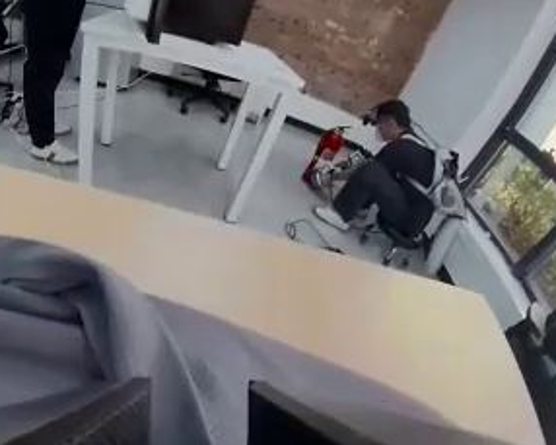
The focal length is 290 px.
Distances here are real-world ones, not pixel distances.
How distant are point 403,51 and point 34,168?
3225 mm

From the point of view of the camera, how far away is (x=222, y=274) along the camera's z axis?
0.780 ft

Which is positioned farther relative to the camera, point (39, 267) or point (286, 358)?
point (286, 358)

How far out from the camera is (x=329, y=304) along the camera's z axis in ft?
0.885

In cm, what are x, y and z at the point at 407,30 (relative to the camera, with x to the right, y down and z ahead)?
(130.3, -181.4, 255.1)

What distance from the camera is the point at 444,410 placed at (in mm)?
235

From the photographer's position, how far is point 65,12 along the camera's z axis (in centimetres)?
83.9

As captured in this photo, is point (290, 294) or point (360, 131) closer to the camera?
point (290, 294)

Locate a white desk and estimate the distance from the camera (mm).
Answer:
(173, 53), 864 mm

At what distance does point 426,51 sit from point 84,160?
10.283 ft

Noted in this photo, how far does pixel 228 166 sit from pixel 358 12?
77.97 inches

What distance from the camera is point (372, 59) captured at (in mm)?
2726

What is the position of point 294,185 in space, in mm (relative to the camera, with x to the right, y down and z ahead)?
(118, -256, 2063)

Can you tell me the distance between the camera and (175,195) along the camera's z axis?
146.6 cm

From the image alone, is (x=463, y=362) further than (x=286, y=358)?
Yes

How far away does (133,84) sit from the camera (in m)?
2.260

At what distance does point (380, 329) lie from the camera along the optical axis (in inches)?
10.83

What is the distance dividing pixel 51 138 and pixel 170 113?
109.6 centimetres
